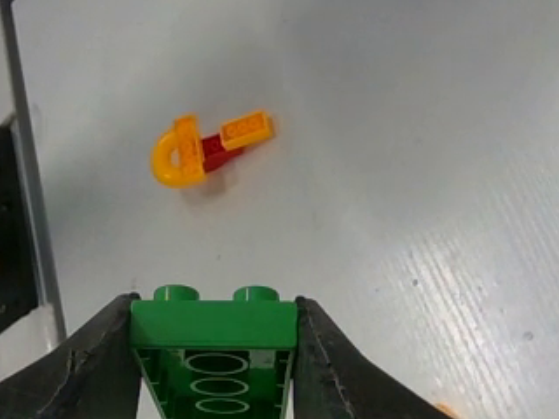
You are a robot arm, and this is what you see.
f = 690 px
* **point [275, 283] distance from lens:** 41.9 cm
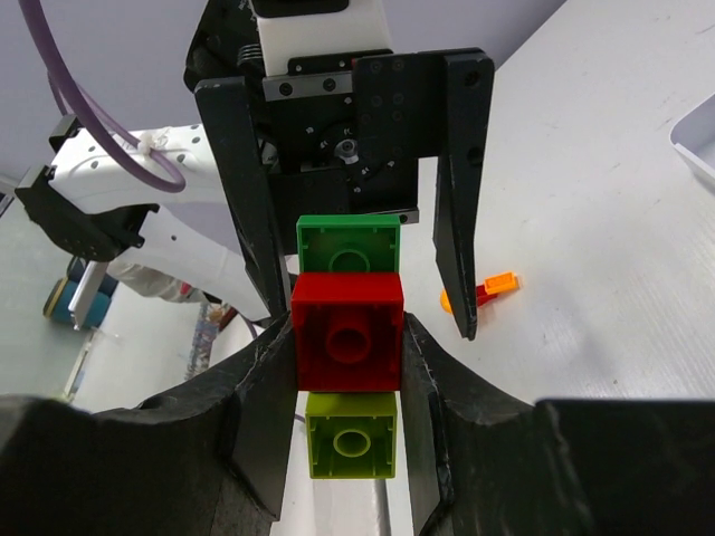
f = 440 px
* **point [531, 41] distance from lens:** 62.8 cm
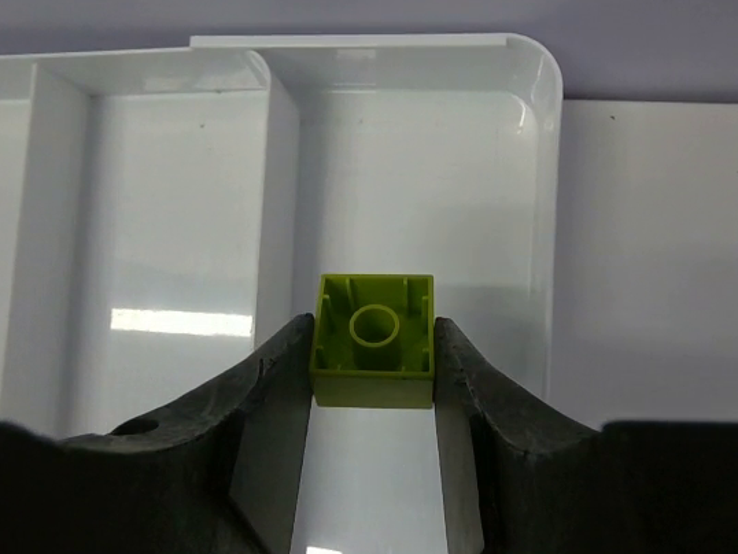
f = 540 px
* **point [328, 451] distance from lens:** 21.8 cm
